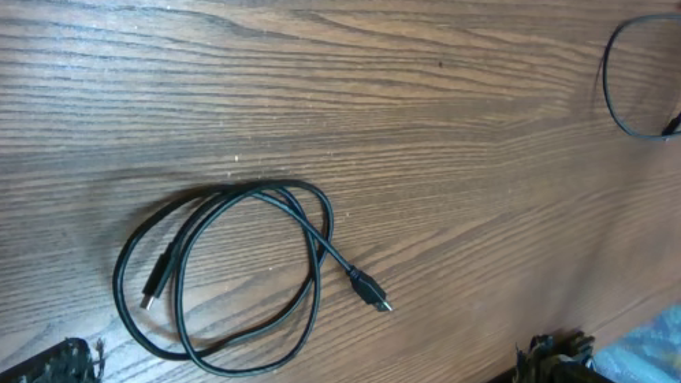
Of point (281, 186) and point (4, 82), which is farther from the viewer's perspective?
point (281, 186)

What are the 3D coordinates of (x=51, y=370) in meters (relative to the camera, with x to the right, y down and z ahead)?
(-0.053, 0.033, 0.077)

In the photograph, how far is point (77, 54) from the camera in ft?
0.662

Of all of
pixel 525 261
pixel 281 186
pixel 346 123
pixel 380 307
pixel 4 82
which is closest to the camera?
pixel 4 82

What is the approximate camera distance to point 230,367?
296 mm

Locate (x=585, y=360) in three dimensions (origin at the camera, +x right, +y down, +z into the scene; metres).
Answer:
(0.322, 0.222, 0.592)

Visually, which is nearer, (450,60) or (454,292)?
(450,60)

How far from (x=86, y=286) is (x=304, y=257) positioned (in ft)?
0.452

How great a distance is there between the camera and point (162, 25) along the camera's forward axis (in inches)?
8.70

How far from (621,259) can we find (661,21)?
1.012 ft

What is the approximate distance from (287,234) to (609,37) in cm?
40.1

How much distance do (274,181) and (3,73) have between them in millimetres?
149

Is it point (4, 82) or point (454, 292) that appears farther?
point (454, 292)

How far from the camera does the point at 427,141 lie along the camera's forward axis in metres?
0.354

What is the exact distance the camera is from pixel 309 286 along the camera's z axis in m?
0.317

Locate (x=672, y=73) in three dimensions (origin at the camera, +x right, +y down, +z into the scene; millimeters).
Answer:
(412, -147, 579)

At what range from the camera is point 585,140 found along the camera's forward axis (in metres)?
0.498

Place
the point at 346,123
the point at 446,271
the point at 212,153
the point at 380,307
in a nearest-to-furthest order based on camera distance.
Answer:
the point at 212,153
the point at 346,123
the point at 380,307
the point at 446,271

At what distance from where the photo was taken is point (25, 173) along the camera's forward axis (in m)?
0.200

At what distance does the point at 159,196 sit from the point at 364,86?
0.152m

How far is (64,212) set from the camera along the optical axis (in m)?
0.214

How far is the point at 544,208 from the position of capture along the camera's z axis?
48.3 centimetres

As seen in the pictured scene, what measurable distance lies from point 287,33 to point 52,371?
22.6cm
